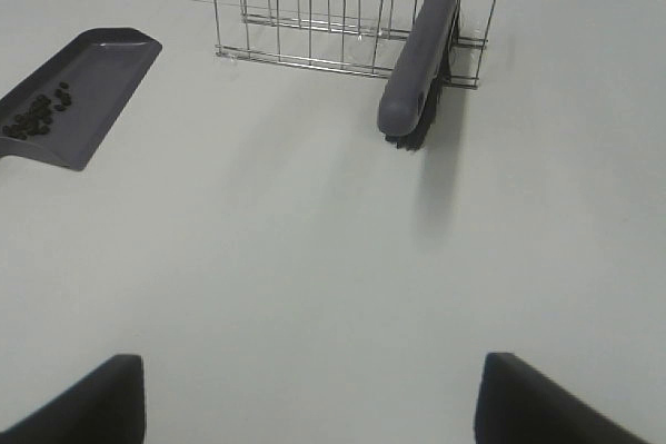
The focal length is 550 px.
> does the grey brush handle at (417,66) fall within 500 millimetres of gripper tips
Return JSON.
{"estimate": true}
